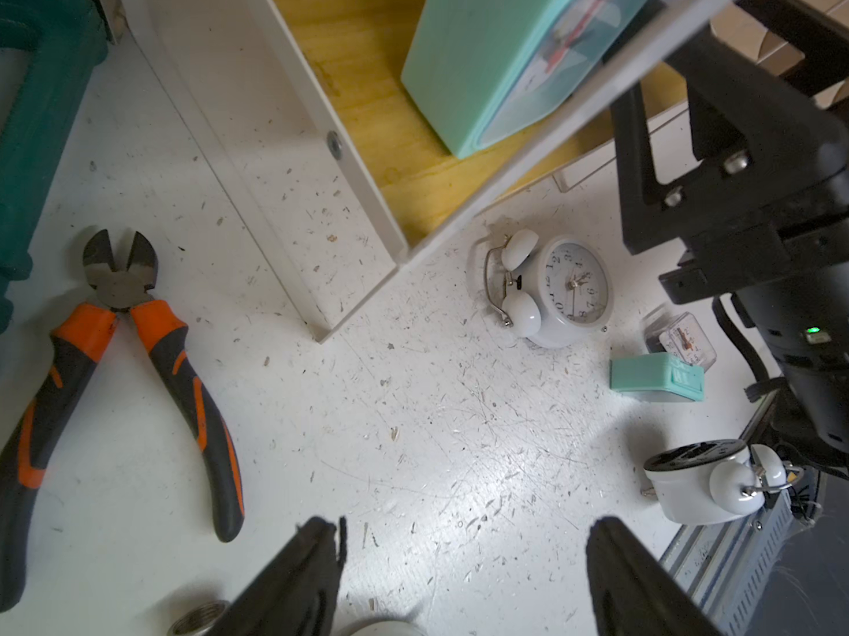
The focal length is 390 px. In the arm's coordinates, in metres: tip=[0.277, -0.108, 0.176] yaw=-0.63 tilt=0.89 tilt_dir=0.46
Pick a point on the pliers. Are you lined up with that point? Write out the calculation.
Pliers: pixel (80, 339)
Where the gripper would land, going straight down: (329, 479)
Error right in the image ~ -0.120 m
Error up in the image ~ 0.062 m
Image right, in the arm's axes = (cos(yaw), sin(yaw)) = (cos(-0.63), sin(-0.63)) = (0.808, -0.589)
Image up, in the arm's axes = (-sin(yaw), cos(yaw)) = (0.589, 0.808)
Move = error right * image right + error up * image up = -0.120 * (0.808, -0.589) + 0.062 * (0.589, 0.808) = (-0.060, 0.121) m
New position = tip + move = (0.277, -0.108) + (-0.060, 0.121) = (0.217, 0.013) m
Length of the move = sqrt((-0.060)**2 + 0.121**2) = 0.135 m
Lined up (within 0.02 m)? 0.135 >= 0.02, so no
